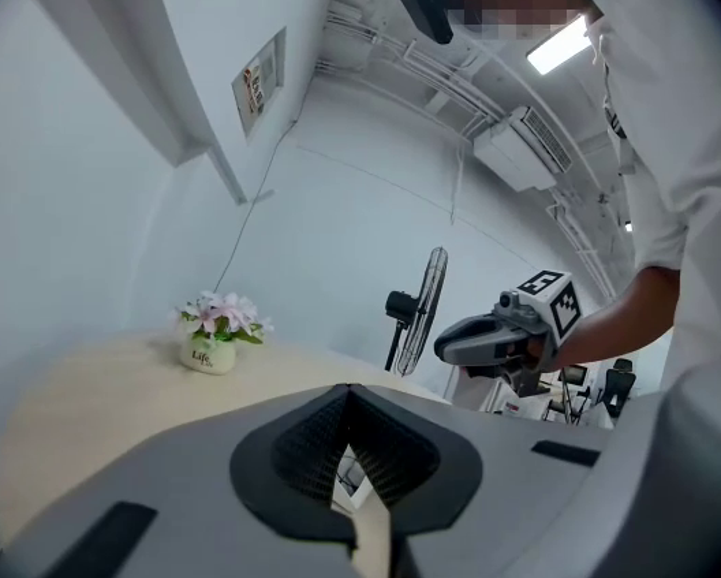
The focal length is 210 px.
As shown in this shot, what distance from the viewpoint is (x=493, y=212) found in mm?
2290

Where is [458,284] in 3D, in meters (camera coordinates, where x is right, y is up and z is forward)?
(1.045, 0.039, 2.095)

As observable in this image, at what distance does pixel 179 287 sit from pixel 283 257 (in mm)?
813

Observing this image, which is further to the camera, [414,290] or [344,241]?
[414,290]

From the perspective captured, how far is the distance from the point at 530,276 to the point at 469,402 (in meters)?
2.00

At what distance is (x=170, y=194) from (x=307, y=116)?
1.57 metres

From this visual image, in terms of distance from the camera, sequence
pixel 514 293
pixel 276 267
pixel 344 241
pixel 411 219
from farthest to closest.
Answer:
pixel 411 219 > pixel 344 241 > pixel 276 267 > pixel 514 293

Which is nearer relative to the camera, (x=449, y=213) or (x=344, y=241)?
(x=344, y=241)

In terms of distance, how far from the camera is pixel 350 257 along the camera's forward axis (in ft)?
5.66

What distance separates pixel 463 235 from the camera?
212.1 centimetres

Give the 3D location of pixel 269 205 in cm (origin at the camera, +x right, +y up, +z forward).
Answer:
(-73.2, 67.7, 149.2)

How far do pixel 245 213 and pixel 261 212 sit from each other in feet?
0.44

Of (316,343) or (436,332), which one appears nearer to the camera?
(316,343)

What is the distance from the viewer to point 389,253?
1838 mm

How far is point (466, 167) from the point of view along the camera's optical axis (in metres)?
2.13

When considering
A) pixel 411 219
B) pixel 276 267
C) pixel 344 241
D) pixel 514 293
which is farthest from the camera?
pixel 411 219

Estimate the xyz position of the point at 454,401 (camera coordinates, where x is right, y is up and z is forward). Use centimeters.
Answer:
(107.8, -128.3, 210.2)

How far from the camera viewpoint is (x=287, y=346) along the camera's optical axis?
79.7 cm

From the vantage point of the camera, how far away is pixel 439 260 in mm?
1184

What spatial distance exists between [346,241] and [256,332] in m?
1.36

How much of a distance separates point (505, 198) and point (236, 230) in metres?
3.23

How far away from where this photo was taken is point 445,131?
197.6 centimetres

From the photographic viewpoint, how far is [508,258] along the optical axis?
2391 mm
